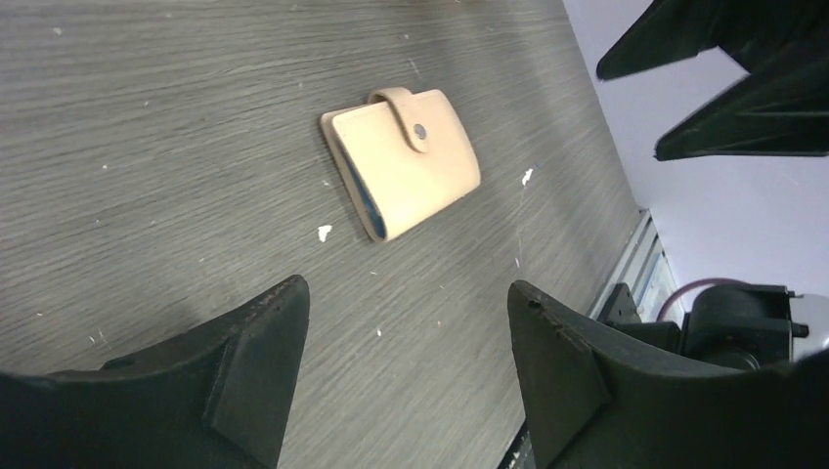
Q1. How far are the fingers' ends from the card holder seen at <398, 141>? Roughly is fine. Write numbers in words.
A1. Twelve centimetres

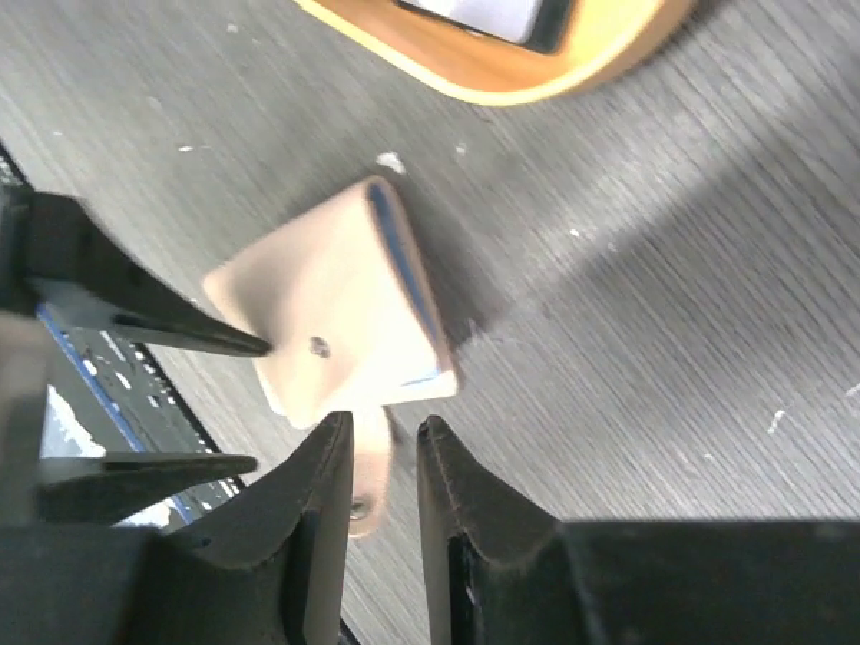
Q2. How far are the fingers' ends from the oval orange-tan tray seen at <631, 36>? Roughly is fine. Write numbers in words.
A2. Ten centimetres

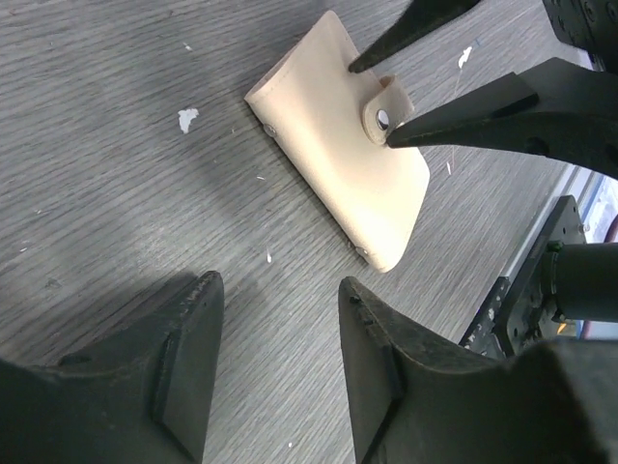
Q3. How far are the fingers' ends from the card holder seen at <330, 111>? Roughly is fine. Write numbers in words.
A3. Eight centimetres

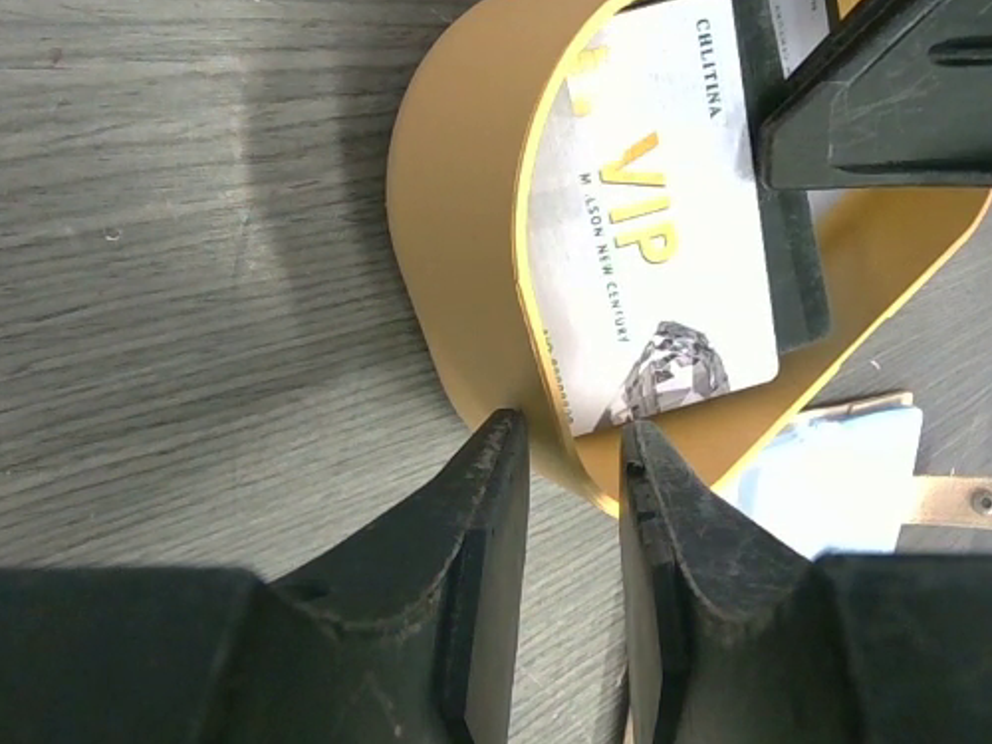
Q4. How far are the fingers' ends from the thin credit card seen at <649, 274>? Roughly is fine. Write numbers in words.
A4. Four centimetres

